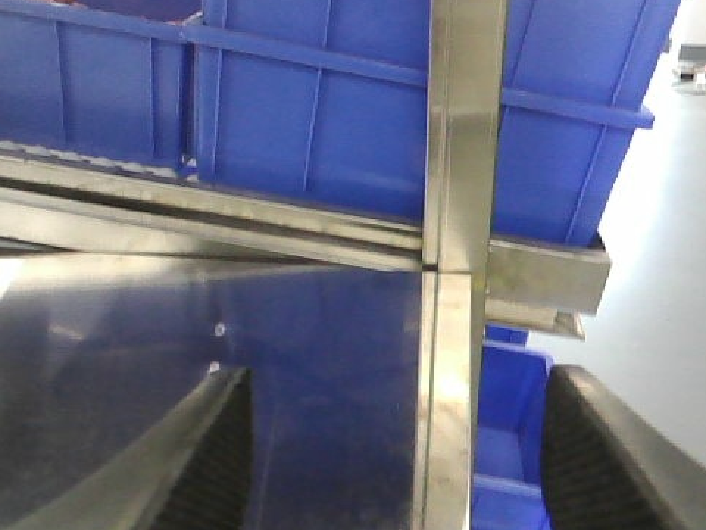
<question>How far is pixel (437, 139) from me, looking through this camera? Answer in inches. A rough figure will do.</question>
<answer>26 inches</answer>
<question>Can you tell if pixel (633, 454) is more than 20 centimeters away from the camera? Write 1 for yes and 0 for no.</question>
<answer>0</answer>
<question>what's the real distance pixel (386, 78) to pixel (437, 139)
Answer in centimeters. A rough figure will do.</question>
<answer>10 centimeters</answer>
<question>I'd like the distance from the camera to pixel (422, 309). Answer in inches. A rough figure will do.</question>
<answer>26 inches</answer>
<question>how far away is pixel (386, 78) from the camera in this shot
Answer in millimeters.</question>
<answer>725 millimeters</answer>
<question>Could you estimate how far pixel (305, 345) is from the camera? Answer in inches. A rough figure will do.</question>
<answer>24 inches</answer>
